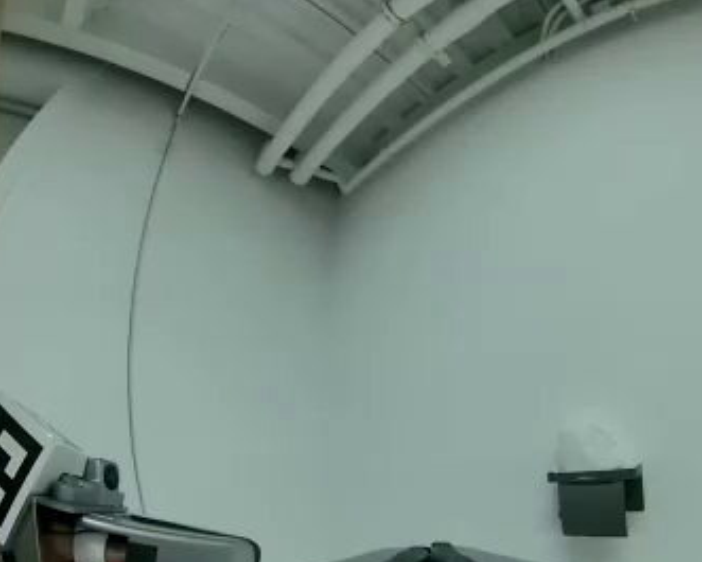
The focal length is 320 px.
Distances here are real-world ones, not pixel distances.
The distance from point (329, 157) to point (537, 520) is 167.7 centimeters.
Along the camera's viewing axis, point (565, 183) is 77.9 centimeters out.
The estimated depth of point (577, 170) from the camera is 76.3 centimeters.
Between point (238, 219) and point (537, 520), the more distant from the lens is point (238, 219).
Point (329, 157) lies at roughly 163.7 centimeters from the camera.
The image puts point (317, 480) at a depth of 112.3 centimeters.
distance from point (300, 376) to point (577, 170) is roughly 122.1 centimeters
